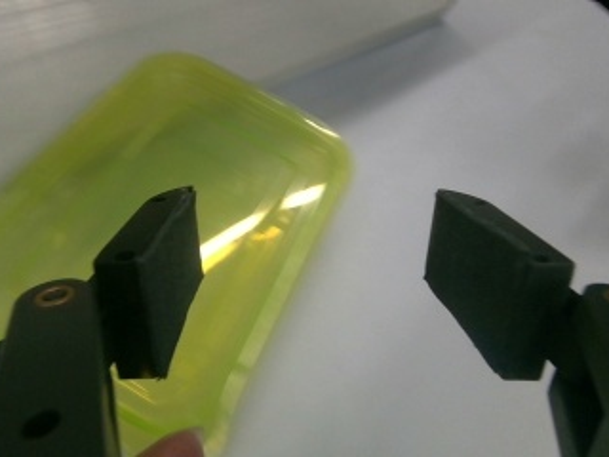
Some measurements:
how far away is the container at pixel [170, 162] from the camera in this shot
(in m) The camera is 0.222 m from the container at pixel [170, 162].
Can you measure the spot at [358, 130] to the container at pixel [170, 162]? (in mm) About 123 mm.
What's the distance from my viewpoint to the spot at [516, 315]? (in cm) It's about 7.8 cm away.
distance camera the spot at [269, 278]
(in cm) Around 20.8 cm.
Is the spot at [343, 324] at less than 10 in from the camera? Yep.
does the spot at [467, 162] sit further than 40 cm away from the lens Nope.
